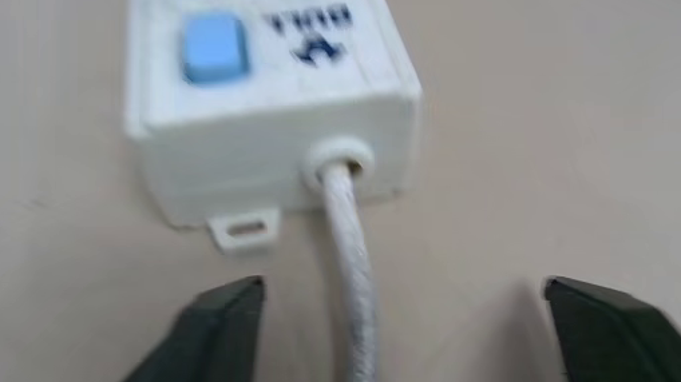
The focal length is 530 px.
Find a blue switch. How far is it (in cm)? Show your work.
Position in the image: (214, 51)
Edge pixels: (182, 52), (244, 43)
Span in the image = sqrt((244 - 182)**2 + (52 - 43)**2) = 63 px
Actual span ~ 1.3 cm
Distance from the camera = focal length * actual span / span in the image = 530 * 1.3 / 63 = 10.9 cm
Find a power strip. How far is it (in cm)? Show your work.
Position in the image: (270, 74)
Edge pixels: (127, 92), (420, 92)
Span in the image = 420 - 127 = 293 px
Actual span ~ 5.9 cm
Distance from the camera = focal length * actual span / span in the image = 530 * 5.9 / 293 = 10.7 cm
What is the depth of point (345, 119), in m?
0.11
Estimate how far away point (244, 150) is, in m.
0.11
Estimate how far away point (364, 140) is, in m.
0.11
